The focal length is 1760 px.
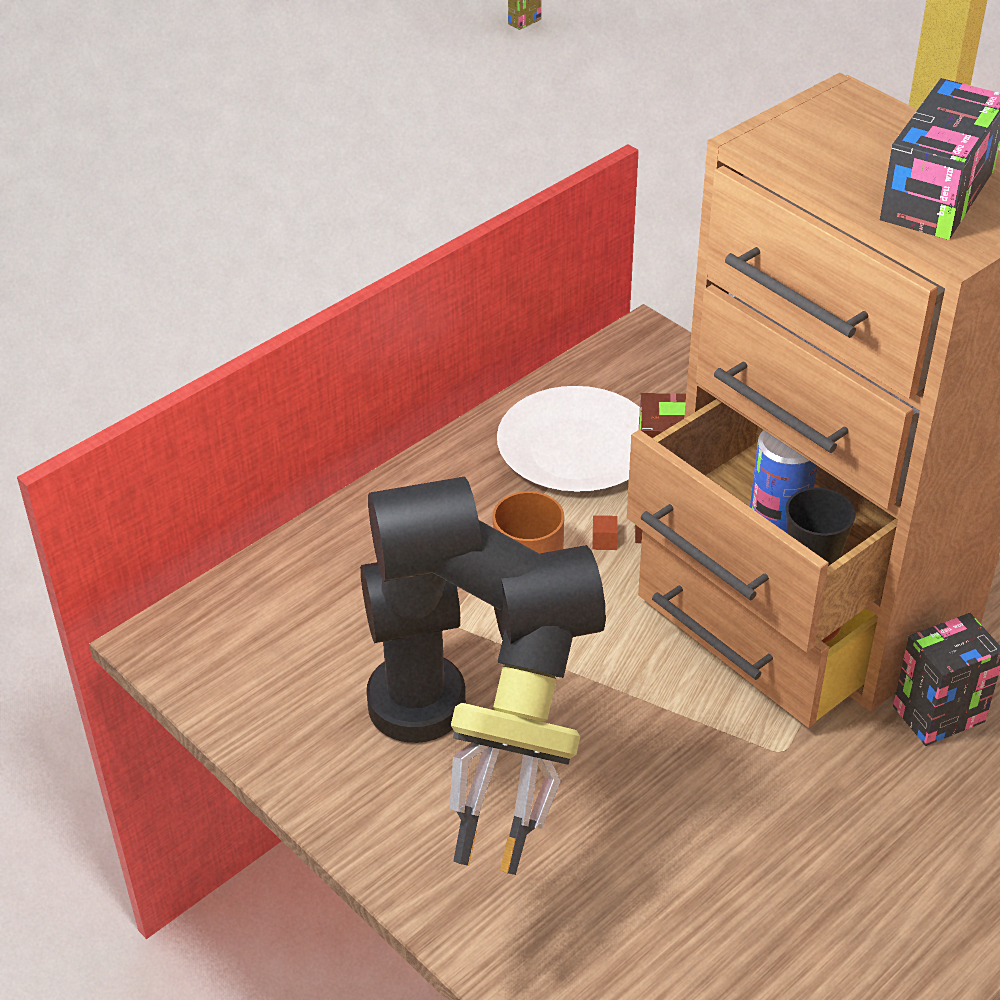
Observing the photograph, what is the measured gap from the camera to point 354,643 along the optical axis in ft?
6.722

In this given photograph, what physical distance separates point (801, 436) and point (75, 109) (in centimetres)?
281.5

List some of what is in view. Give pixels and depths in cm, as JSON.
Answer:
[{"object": "plate", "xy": [570, 437], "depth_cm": 230.1}, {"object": "box", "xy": [942, 159], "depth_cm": 155.8}]

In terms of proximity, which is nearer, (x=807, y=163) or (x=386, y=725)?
(x=807, y=163)

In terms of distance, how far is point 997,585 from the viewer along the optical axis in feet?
6.915

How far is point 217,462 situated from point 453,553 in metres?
0.584

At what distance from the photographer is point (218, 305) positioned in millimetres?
3596

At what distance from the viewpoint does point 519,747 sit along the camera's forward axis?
1.636 meters

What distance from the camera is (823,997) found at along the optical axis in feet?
5.608

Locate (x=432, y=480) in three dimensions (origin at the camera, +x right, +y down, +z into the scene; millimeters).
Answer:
(-86, -25, 2250)

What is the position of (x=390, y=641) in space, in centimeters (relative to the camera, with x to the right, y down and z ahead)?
(-11.6, 15.0, 187.0)

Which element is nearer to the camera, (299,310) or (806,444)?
(806,444)

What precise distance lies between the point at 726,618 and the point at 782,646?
0.083 m

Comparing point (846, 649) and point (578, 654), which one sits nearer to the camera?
point (846, 649)

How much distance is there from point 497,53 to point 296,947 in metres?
2.533

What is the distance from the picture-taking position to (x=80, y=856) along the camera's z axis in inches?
103.07

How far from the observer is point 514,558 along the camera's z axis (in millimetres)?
1622

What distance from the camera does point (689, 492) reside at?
184.6cm
